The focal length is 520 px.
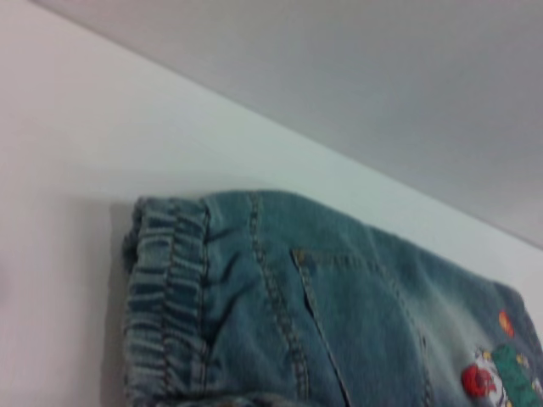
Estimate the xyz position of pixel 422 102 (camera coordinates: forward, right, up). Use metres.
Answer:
(0.457, 0.138, 0.092)

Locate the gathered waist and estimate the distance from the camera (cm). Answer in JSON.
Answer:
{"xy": [166, 287], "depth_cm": 29.6}

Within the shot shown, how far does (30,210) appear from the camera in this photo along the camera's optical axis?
28.9 centimetres

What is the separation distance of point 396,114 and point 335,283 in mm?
167

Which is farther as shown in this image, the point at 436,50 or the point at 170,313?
the point at 436,50

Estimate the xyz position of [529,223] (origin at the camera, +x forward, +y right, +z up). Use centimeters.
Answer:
(75.0, 37.9, -2.5)

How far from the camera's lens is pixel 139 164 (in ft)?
1.16

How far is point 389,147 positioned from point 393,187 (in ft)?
0.29

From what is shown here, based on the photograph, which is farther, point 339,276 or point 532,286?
point 532,286

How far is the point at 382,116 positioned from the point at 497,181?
244mm

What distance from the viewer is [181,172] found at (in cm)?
37.9

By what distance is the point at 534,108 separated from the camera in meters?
0.48

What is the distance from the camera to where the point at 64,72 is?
33.6 cm

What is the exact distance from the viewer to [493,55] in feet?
1.36

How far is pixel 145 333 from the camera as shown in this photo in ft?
0.93

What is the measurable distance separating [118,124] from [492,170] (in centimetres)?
43.8

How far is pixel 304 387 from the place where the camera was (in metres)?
0.34

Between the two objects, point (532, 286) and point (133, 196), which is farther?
point (532, 286)
